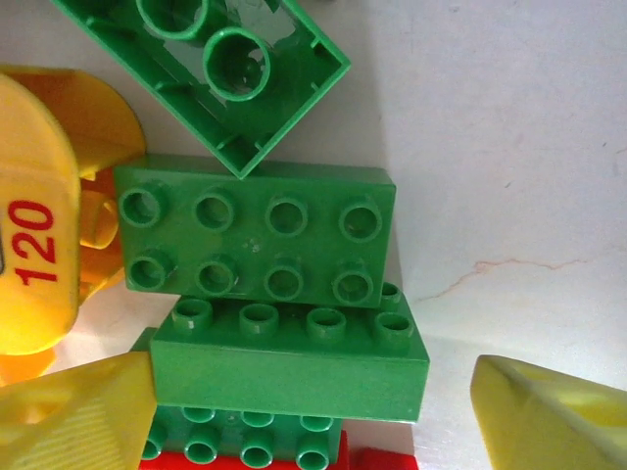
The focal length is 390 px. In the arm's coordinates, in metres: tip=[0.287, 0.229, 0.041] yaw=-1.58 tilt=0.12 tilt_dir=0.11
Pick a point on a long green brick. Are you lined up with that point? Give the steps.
Long green brick: at (289, 362)
Where the gripper would land: (317, 372)
Offset right in the image ≈ -0.006 m
Offset up in the image ≈ 0.007 m
Image right, in the arm's axes = (cos(yaw), sin(yaw)) = (cos(-1.58), sin(-1.58)) = (-0.009, -1.000)
Image up, in the arm's axes = (-sin(yaw), cos(yaw)) = (1.000, -0.009)
Move = offset right × image right + offset up × image up = -0.006 × (-0.009, -1.000) + 0.007 × (1.000, -0.009) = (0.007, 0.006) m
New position = tip + move = (0.287, 0.229) + (0.007, 0.006) = (0.294, 0.235) m
Length of the move = √(0.007² + 0.006²) = 0.009 m
Lined up (within 0.02 m)? 0.009 < 0.02, so yes
